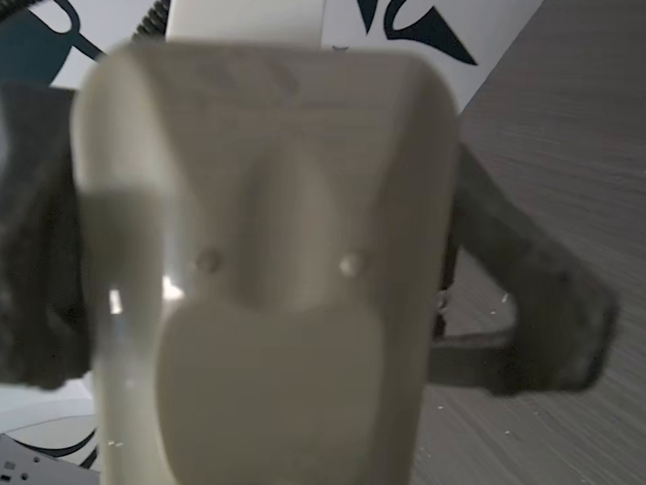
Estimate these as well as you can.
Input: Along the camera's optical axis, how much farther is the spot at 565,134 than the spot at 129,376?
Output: 48.1 centimetres
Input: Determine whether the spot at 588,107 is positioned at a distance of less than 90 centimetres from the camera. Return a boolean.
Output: True
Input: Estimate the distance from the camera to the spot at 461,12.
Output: 72.1 centimetres
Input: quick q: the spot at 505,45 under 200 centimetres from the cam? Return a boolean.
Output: True
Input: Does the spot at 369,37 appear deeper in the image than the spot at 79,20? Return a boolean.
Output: True
